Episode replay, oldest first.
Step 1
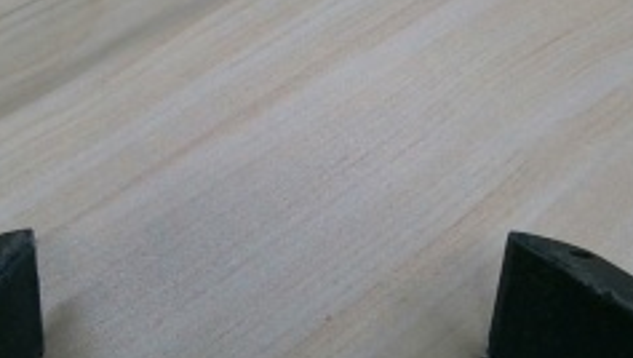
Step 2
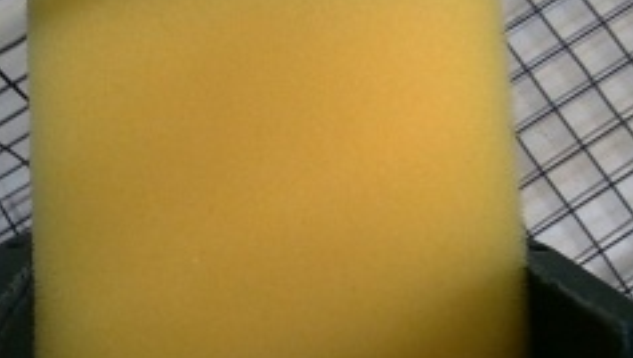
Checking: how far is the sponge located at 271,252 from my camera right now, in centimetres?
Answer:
Looks like 7.6 centimeters.
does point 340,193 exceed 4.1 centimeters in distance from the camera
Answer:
Yes.
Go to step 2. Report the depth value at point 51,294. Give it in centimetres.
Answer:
About 7.1 centimeters from the camera.
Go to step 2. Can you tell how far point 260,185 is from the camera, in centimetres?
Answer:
About 7.7 centimeters.
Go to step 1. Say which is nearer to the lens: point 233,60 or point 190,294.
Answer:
Point 190,294 is closer to the camera.
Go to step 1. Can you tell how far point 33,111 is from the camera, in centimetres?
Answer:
Roughly 12.5 centimeters.
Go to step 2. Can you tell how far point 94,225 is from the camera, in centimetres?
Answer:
I'd say 7.3 centimeters.
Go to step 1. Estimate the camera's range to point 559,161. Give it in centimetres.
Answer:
It's about 13.8 centimeters away.
